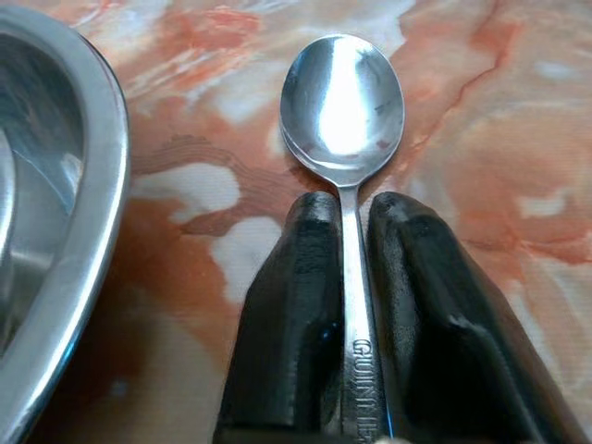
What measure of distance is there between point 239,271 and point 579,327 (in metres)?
0.084

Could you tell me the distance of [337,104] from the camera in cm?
12.9

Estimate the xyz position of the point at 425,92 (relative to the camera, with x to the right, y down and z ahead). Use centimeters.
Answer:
(4.7, -4.6, 13.6)

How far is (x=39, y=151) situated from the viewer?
0.115 meters

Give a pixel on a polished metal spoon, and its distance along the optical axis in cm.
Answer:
(343, 102), 12.9 cm

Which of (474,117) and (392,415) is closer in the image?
(392,415)

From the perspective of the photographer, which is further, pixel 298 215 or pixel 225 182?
pixel 225 182

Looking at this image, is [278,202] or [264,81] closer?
[278,202]

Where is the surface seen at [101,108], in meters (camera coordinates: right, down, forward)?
(-0.040, -0.022, 0.076)

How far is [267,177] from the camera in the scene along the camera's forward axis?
0.385 feet

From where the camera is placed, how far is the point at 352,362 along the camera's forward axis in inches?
3.03

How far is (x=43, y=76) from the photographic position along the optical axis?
0.320 feet

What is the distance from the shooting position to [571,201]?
0.105 metres

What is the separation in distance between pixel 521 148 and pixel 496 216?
1.15 inches

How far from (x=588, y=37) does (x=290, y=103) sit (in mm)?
126

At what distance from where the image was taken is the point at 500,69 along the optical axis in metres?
0.144

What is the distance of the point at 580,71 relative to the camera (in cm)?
14.0
